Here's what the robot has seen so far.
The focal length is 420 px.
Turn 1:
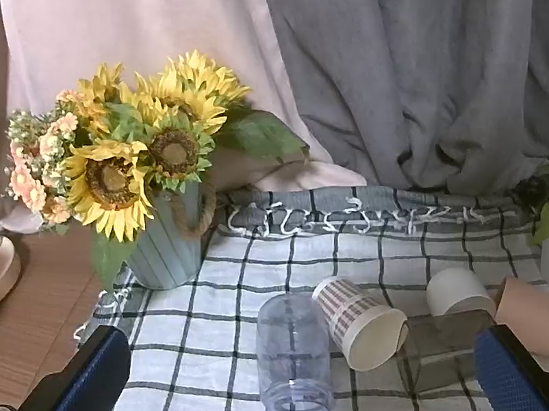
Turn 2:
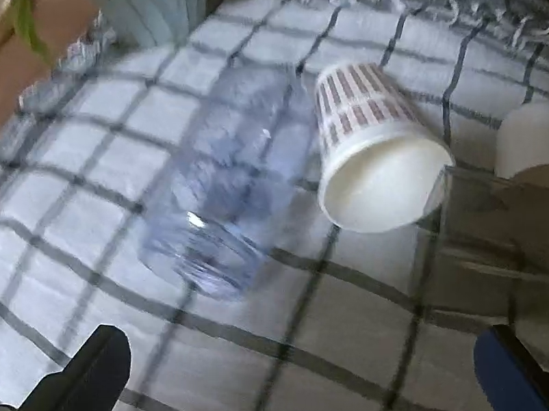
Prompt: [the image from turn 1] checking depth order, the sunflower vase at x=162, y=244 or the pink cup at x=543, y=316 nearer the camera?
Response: the pink cup

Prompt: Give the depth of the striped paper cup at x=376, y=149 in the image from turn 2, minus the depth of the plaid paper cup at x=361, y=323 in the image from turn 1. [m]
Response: -0.185 m

